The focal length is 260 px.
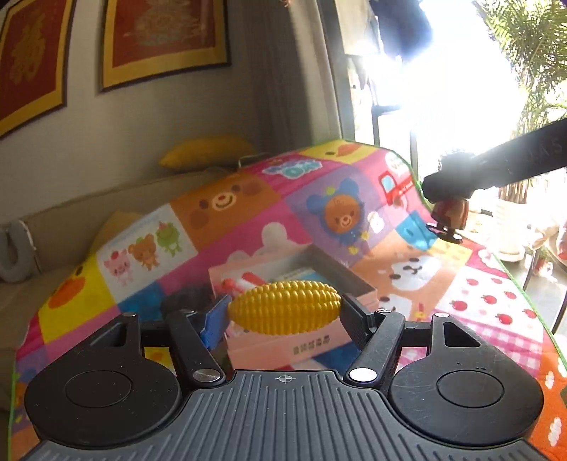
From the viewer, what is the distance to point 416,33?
4.503ft

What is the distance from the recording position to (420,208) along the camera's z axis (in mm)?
631

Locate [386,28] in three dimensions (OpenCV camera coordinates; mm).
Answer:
(767, -1548, 1433)

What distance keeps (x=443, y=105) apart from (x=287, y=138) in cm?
164.6

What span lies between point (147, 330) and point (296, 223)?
0.452 m

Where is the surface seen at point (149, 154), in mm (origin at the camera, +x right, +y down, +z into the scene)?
(-665, -395, 1146)

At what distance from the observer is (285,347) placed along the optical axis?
0.291m

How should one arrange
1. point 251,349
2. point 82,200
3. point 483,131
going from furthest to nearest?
point 483,131 > point 82,200 > point 251,349

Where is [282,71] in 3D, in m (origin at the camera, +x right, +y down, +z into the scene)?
(-0.004, -0.577, 0.813)

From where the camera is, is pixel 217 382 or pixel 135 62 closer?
pixel 217 382

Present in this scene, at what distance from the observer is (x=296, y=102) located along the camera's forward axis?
78.8 cm

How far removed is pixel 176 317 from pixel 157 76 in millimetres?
1409

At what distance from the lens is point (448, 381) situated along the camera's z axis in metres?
0.052

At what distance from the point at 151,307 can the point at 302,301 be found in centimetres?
40.6

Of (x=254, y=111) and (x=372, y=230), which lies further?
(x=254, y=111)

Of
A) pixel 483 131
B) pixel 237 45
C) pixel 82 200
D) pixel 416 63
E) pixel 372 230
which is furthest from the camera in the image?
pixel 416 63

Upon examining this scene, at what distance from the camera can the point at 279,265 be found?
18.67 inches

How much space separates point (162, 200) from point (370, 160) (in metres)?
0.832

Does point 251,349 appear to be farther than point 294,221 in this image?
No

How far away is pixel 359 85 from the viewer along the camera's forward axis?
87.98 inches

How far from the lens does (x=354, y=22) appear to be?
4.555 ft

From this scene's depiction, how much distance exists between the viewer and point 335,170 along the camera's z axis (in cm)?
58.2

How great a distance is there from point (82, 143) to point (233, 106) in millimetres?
829
